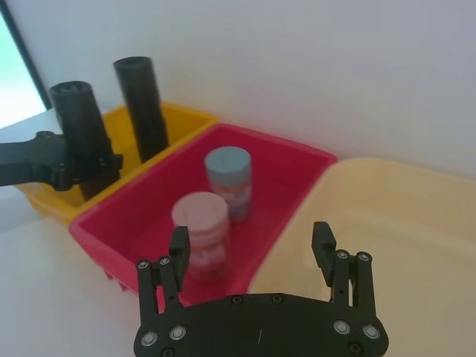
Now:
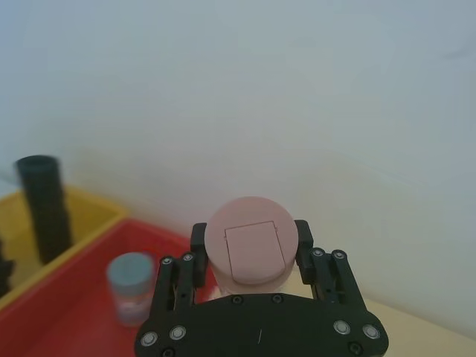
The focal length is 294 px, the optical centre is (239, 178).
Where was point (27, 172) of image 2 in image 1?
[124, 69]
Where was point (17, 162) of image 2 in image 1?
[114, 63]
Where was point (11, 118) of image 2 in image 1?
[106, 43]
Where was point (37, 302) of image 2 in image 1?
[145, 190]
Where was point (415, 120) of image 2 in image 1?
out of view
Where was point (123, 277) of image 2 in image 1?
[221, 166]
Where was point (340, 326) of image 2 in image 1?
on the gripper
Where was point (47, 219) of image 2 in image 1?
[146, 120]
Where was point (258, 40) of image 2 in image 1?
out of view
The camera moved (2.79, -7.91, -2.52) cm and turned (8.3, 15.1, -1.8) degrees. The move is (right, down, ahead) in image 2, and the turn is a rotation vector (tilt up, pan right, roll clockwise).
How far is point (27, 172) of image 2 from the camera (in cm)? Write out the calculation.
Same point in image 1: (124, 69)
Lens distortion: small
Corrected for the turn = (124, 69) rotated by (-8.3, -15.1, 1.8) degrees = (34, 98)
Parallax in y = 98 - 172 = -74 px
Pixels from centre = 98 - 178 = -80 px
Depth = (focal length · move down - pixels from centre · move ahead) / parallax = (294 · (-7.91) - (-80) · (-2.52)) / (-74) = (-2325.54 - 201.6) / (-74) = -2527.14 / (-74) = 34.2 cm
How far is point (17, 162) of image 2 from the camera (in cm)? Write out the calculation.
Same point in image 1: (114, 63)
Lens distortion: small
Corrected for the turn = (114, 63) rotated by (-8.3, -15.1, 1.8) degrees = (22, 90)
Parallax in y = 90 - 162 = -72 px
Pixels from centre = 90 - 178 = -88 px
Depth = (focal length · move down - pixels from centre · move ahead) / parallax = (294 · (-7.91) - (-88) · (-2.52)) / (-72) = (-2325.54 - 221.76) / (-72) = -2547.3 / (-72) = 35.4 cm
